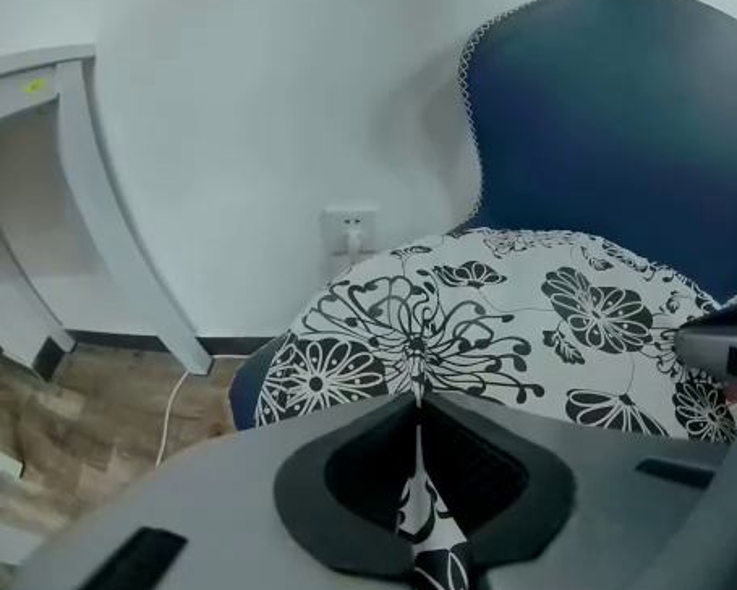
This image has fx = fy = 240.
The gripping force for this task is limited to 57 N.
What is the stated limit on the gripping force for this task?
The gripping force is limited to 57 N.
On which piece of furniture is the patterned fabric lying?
On the blue chair
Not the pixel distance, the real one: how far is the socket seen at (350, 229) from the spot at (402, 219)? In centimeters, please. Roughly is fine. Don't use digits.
Nine centimetres.
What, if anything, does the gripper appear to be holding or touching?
The black-and-white floral fabric
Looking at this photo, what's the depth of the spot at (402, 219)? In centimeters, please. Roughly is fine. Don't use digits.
Forty centimetres.
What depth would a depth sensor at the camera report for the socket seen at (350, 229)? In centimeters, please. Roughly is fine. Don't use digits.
Forty-one centimetres.
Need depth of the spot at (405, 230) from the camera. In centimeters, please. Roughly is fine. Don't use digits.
Forty-one centimetres.
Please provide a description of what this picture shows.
A gripper is positioned at a dark blue chair draped with black-and-white floral fabric, beside a white wall with a power socket and a pale piece of furniture on a wood-look floor.
